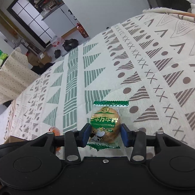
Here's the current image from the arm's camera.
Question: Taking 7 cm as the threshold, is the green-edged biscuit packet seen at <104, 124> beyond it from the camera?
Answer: yep

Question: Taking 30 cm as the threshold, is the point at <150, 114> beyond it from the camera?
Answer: nope

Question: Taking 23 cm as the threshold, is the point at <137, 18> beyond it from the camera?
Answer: yep

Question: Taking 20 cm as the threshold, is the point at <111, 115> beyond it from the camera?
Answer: nope

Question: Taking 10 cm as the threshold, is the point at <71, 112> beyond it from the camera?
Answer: yep

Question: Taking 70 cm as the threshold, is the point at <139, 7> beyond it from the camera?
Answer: yep

